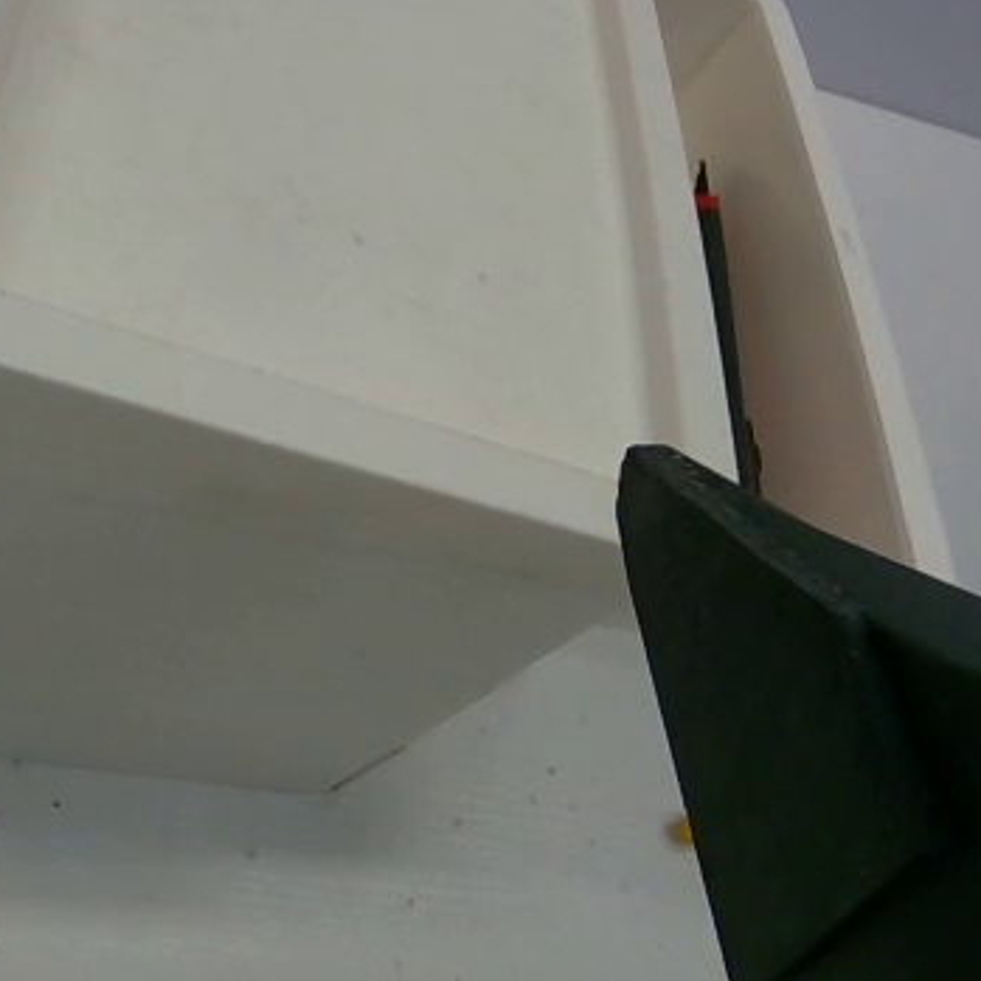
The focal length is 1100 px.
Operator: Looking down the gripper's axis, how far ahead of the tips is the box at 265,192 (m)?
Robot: 0.105
